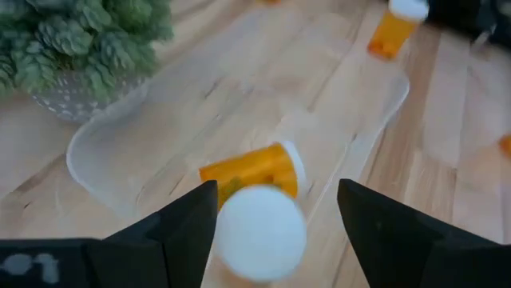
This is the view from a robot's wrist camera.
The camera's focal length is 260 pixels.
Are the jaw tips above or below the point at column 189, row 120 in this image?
The jaw tips appear below the point at column 189, row 120 in the image.

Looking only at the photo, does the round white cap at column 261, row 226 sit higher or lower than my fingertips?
The round white cap at column 261, row 226 is lower in the photo.

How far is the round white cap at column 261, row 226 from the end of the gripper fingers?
I estimate 1.0 inches.

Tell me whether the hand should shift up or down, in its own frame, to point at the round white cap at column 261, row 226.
It's down in the gripper's frame.

